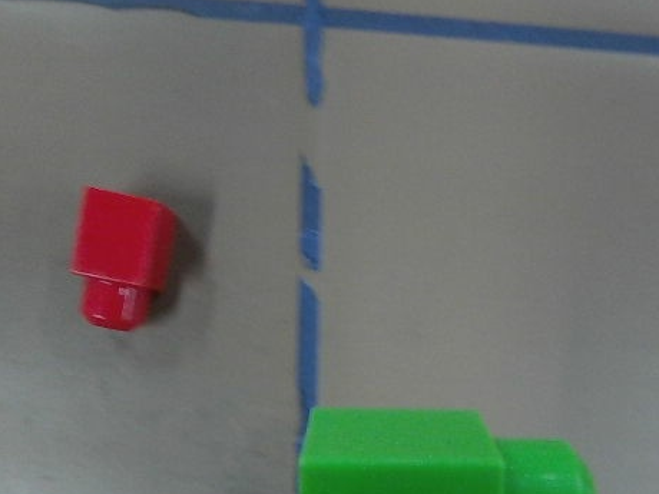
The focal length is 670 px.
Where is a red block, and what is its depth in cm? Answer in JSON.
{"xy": [123, 244], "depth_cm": 27.6}
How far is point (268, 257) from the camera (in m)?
0.31
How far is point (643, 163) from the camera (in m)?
0.33
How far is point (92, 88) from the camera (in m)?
0.31
